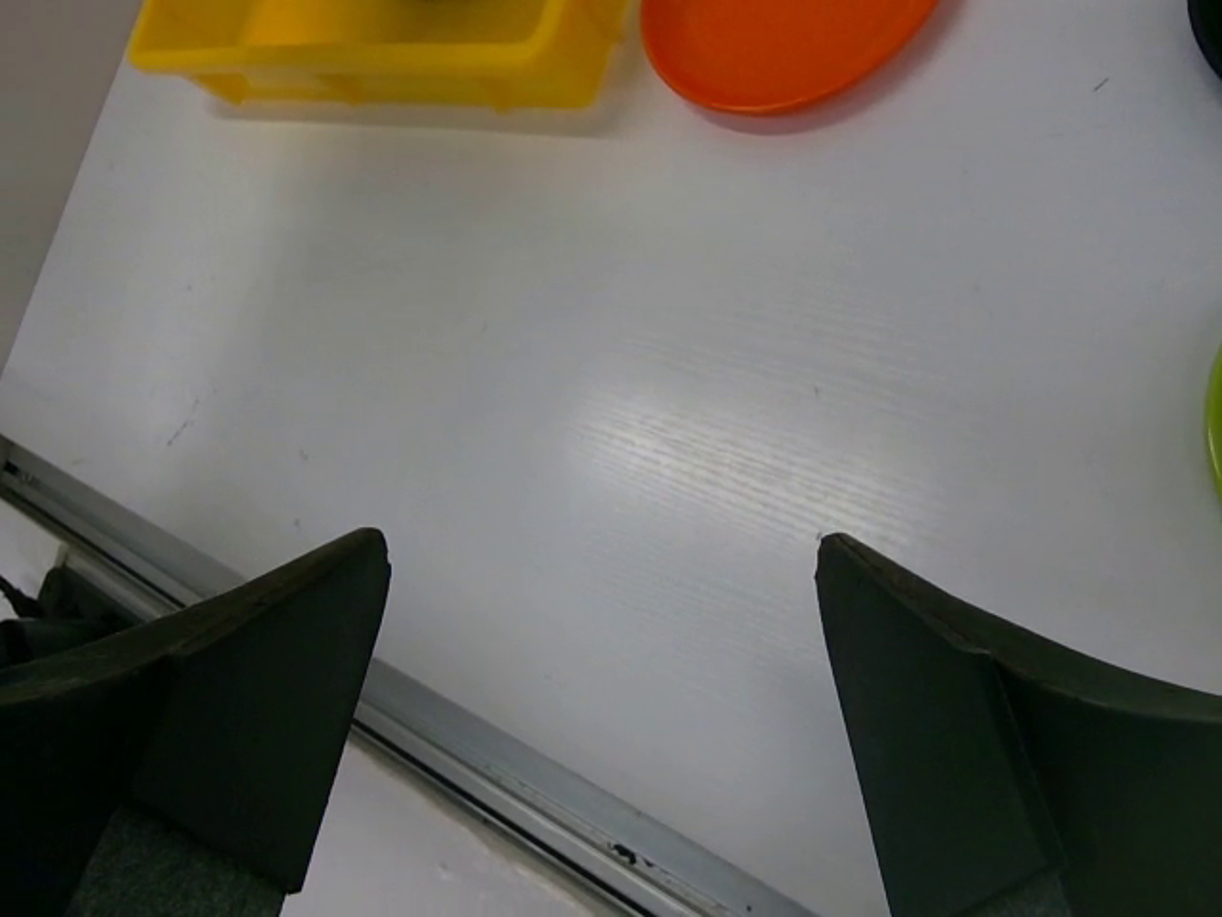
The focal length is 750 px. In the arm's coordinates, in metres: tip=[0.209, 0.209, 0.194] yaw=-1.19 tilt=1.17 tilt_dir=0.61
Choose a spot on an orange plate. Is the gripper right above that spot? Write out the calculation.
Orange plate: pixel (732, 56)
Going straight down, the gripper lands at: (821, 594)
Offset right in the image ~ -0.026 m
Offset up in the image ~ 0.259 m
Image right, in the arm's axes = (cos(yaw), sin(yaw)) = (cos(-1.19), sin(-1.19)) = (0.372, -0.928)
Image up, in the arm's axes = (-sin(yaw), cos(yaw)) = (0.928, 0.372)
Move = offset right * image right + offset up * image up = -0.026 * (0.372, -0.928) + 0.259 * (0.928, 0.372) = (0.231, 0.120) m
Goal = tip + move = (0.209, 0.209) + (0.231, 0.120) = (0.440, 0.329) m
Distance to move = sqrt(0.231**2 + 0.120**2) = 0.260 m
Lined up (within 0.02 m)? 0.260 >= 0.02, so no
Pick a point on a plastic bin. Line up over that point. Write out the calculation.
Plastic bin: pixel (447, 52)
Going straight down, the gripper lands at: (821, 594)
Offset right in the image ~ -0.154 m
Offset up in the image ~ 0.266 m
Image right, in the arm's axes = (cos(yaw), sin(yaw)) = (cos(-1.19), sin(-1.19)) = (0.372, -0.928)
Image up, in the arm's axes = (-sin(yaw), cos(yaw)) = (0.928, 0.372)
Move = offset right * image right + offset up * image up = -0.154 * (0.372, -0.928) + 0.266 * (0.928, 0.372) = (0.190, 0.242) m
Goal = tip + move = (0.209, 0.209) + (0.190, 0.242) = (0.399, 0.451) m
Distance to move = sqrt(0.190**2 + 0.242**2) = 0.308 m
Lined up before moving (within 0.02 m)? 0.308 >= 0.02, so no
